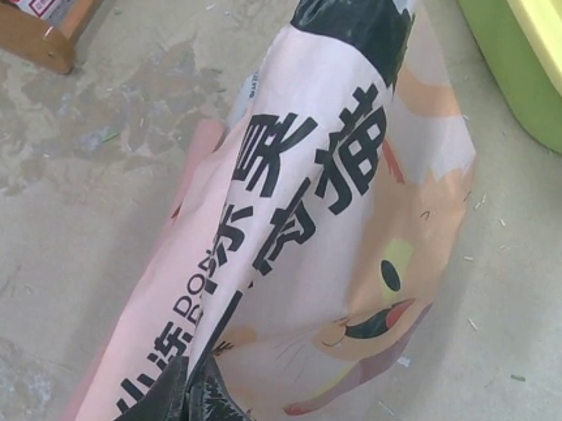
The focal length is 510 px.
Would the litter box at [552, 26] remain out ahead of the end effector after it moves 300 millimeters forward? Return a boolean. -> False
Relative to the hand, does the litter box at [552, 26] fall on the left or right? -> I'd say right.
